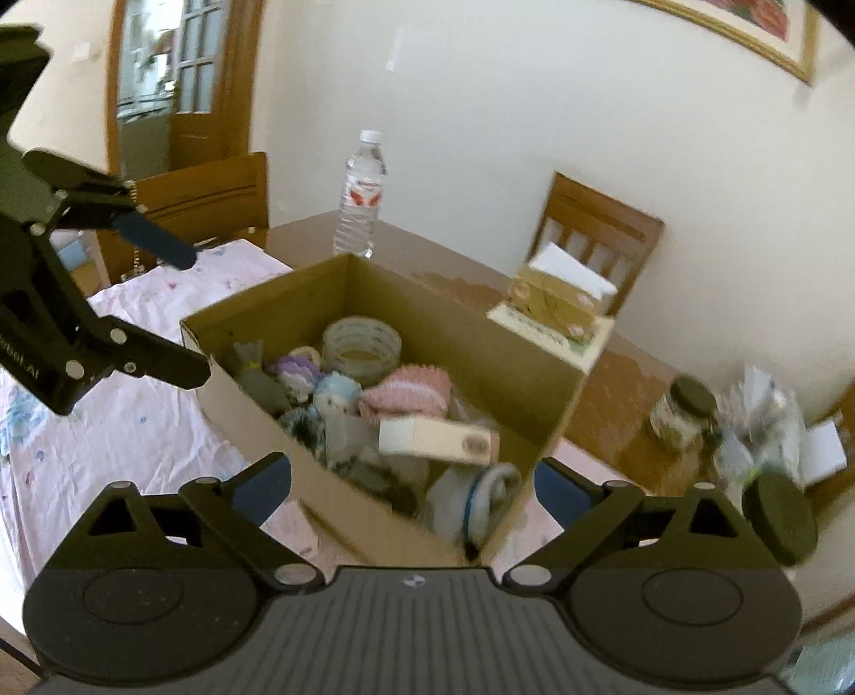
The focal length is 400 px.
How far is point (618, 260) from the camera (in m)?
1.104
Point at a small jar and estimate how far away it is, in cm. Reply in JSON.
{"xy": [684, 411], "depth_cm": 39.2}
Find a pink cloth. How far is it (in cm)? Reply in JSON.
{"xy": [414, 389], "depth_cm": 31.9}
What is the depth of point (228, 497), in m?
0.090
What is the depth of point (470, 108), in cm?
117.7
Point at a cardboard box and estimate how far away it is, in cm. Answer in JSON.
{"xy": [506, 375], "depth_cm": 38.1}
